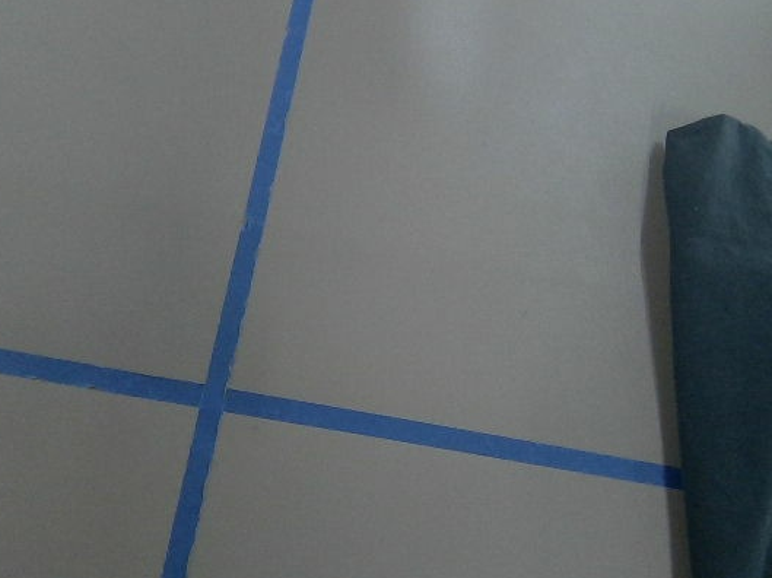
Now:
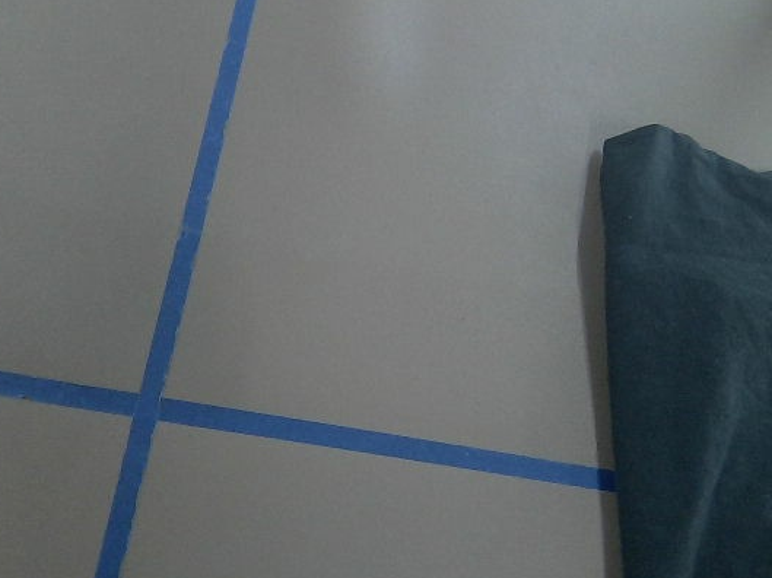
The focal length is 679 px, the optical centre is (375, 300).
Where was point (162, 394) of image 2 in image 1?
[228, 385]
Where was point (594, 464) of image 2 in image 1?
[660, 461]
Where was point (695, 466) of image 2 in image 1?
[766, 464]
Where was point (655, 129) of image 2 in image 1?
[721, 119]
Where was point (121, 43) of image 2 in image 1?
[183, 34]
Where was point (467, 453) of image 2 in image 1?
[532, 448]
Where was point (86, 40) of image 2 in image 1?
[149, 31]
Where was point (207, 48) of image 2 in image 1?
[268, 39]
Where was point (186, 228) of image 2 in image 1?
[249, 219]
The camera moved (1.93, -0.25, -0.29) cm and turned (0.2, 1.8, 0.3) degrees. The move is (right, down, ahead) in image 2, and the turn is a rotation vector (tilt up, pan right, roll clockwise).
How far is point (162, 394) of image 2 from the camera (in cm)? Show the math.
Same point in image 1: (228, 385)
Lens distortion: small
With the camera's turn undone = (228, 385) rotated by (-0.2, -1.8, -0.3) degrees = (206, 389)
Parallax in x = 206 - 162 = 44 px
Pixels from centre = 206 - 375 = -169 px
Depth = (focal length * move right - pixels from centre * move ahead) / parallax = (679 * 1.93 - (-169) * (-0.29)) / 44 = (1310.47 - 49.01) / 44 = 1261.46 / 44 = 28.7 cm
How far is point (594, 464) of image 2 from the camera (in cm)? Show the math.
Same point in image 1: (660, 461)
Lens distortion: small
With the camera's turn undone = (660, 461) rotated by (-0.2, -1.8, -0.3) degrees = (636, 460)
Parallax in x = 636 - 594 = 42 px
Pixels from centre = 636 - 375 = 261 px
Depth = (focal length * move right - pixels from centre * move ahead) / parallax = (679 * 1.93 - 261 * (-0.29)) / 42 = (1310.47 - (-75.69)) / 42 = 1386.16 / 42 = 33.0 cm
